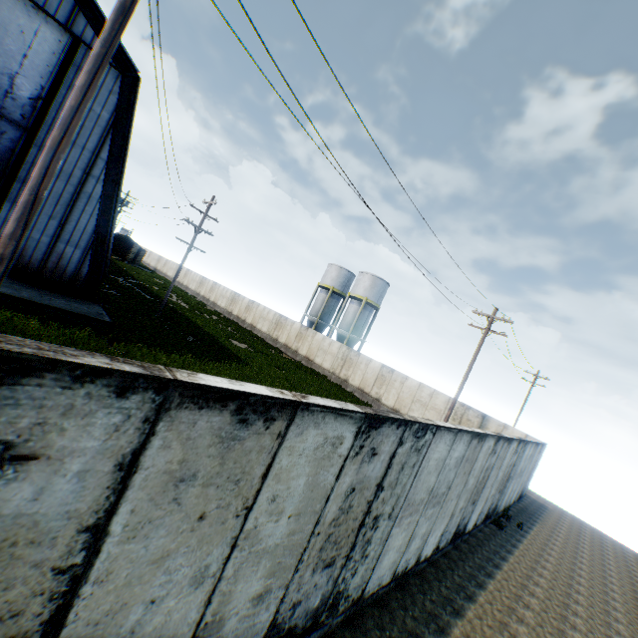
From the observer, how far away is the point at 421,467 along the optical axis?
223 inches

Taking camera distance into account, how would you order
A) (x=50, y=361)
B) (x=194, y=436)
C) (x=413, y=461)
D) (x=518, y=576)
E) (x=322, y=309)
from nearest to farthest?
1. (x=50, y=361)
2. (x=194, y=436)
3. (x=413, y=461)
4. (x=518, y=576)
5. (x=322, y=309)

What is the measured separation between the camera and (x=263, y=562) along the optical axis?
3346 mm

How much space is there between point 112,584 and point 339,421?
2.23m

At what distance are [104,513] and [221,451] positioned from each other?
0.80 m

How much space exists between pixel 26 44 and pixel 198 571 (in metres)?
19.5

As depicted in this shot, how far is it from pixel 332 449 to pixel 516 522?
16.7m

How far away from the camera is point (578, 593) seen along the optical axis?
10703 millimetres

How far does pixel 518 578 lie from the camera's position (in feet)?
32.3

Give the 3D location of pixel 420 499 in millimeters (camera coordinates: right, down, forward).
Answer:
(1960, 3505, 6180)

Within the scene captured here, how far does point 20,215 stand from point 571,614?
15958mm

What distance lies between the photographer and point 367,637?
18.0 ft

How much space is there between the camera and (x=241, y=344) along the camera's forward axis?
28.7 meters

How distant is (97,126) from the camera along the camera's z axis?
48.5ft

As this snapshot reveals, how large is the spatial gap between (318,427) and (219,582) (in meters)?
1.66

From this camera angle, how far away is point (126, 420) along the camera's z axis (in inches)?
76.7

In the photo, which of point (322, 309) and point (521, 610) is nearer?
point (521, 610)

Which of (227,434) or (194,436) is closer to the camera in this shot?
(194,436)

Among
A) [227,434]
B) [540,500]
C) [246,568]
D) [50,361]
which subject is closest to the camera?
[50,361]

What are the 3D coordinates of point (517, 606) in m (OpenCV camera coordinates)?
(5.23, 7.56, 8.38)

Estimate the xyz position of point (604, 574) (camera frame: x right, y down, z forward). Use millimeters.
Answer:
(12108, 10840, 13523)

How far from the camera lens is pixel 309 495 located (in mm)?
3551

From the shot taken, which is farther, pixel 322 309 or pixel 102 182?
pixel 322 309
